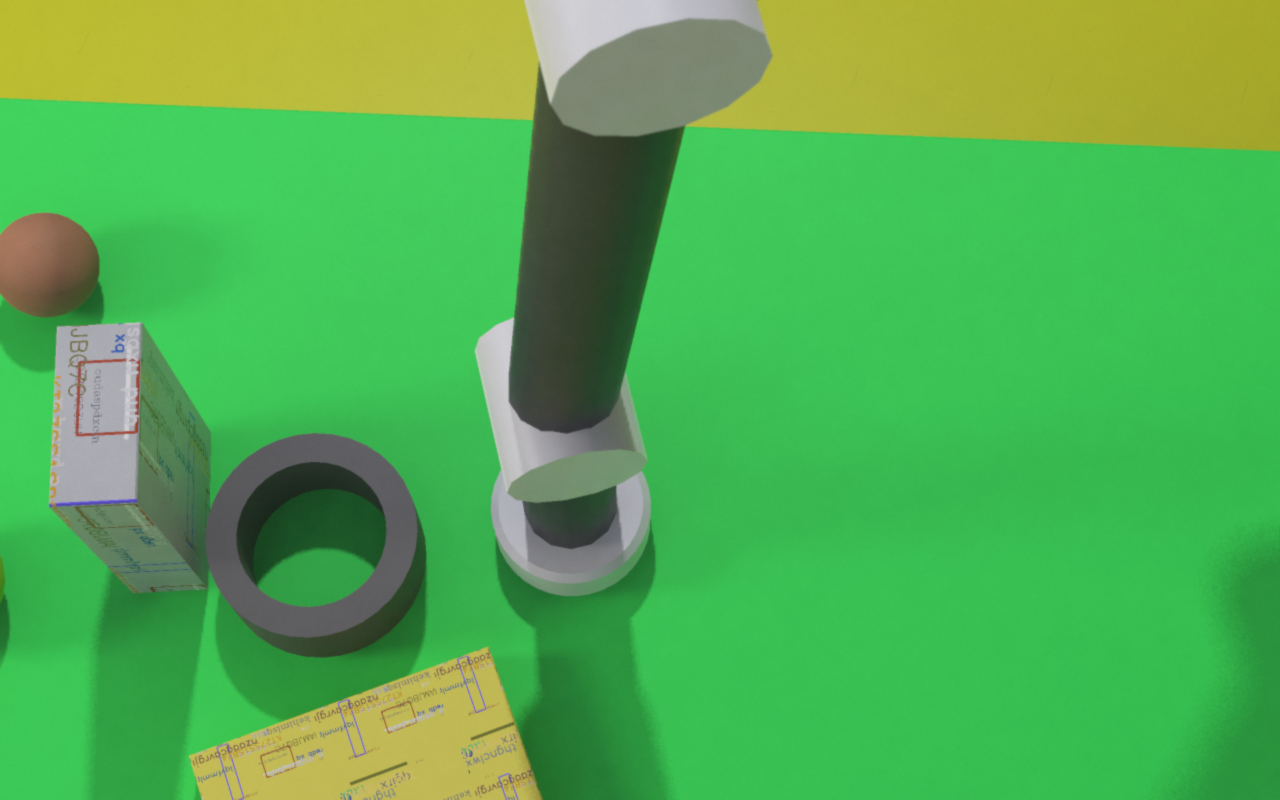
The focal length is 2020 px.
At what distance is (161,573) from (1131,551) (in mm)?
506

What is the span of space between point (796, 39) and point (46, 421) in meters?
0.955

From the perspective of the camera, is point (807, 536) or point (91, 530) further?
point (807, 536)

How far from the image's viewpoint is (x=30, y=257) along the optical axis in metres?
1.061

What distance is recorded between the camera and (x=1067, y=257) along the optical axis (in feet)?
3.688

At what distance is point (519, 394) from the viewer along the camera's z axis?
0.843m

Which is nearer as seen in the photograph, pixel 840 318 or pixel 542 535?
pixel 542 535

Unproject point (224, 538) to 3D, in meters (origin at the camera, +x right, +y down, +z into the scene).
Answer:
(-0.210, 0.070, 1.019)

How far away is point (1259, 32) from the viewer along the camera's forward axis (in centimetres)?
185.5

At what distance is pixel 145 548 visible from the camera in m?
0.979

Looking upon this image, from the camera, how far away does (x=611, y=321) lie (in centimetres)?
74.8

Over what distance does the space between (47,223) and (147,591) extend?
0.203 metres

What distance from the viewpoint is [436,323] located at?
1.110 m

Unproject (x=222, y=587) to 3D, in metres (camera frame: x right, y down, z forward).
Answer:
(-0.209, 0.094, 1.011)

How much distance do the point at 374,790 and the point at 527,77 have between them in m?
0.969

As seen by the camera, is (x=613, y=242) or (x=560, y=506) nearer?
(x=613, y=242)

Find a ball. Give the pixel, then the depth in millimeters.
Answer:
(47, 265), 1063 millimeters

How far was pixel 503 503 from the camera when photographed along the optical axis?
1039 millimetres
